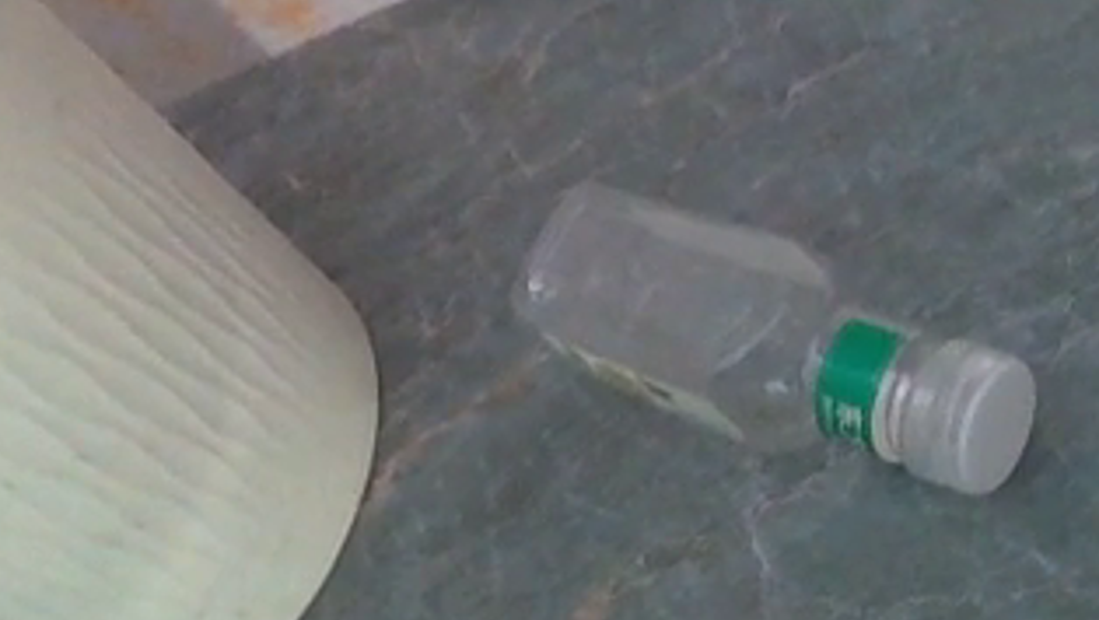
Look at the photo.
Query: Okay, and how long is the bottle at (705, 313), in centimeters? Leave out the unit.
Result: 16.2
